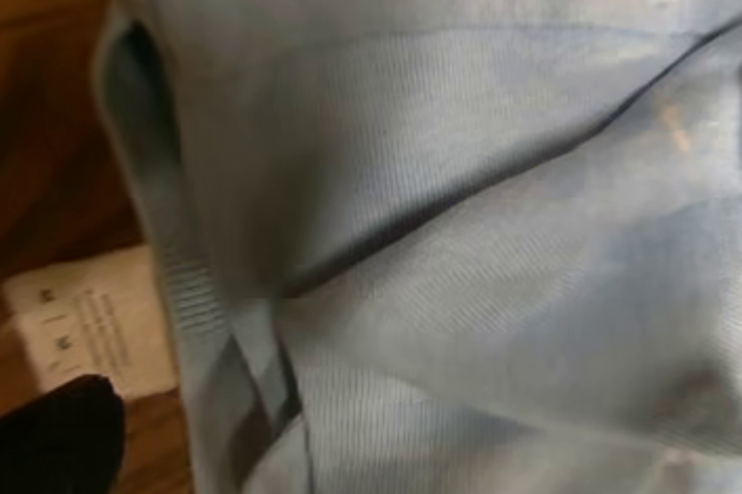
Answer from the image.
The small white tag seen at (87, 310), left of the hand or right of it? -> Left for the small white tag seen at (87, 310).
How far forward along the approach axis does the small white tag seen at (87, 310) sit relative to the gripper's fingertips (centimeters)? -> 2.3 centimeters or so.
